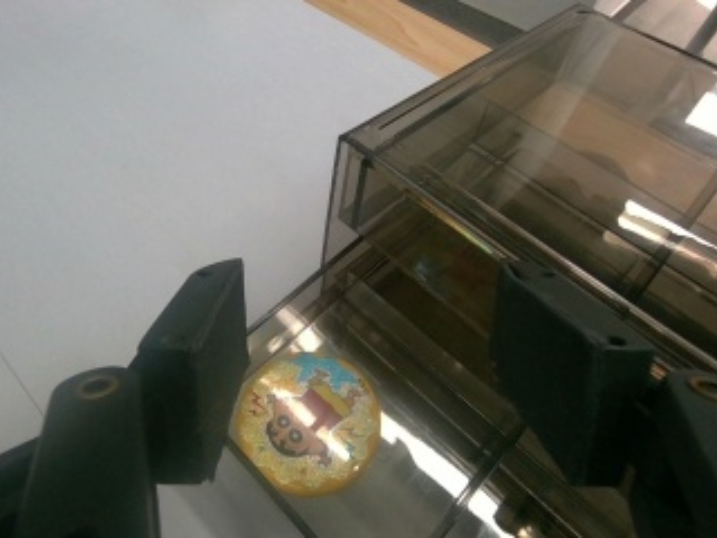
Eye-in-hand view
Operator: Find the distance between the round badge located at (305, 424) and the point at (386, 229).
Robot: 63 millimetres
Operator: Does the round badge located at (305, 424) sit beyond the 68 millimetres mark from the camera?
Robot: yes
Operator: Is the point at (213, 191) in front of the point at (231, 509), as seen from the camera?
Robot: no
Operator: In this picture, how far from the camera is the point at (269, 178)?
Robot: 263 millimetres
Operator: How far away does the point at (77, 406) sit from the point where this was shot?
Robot: 60 millimetres
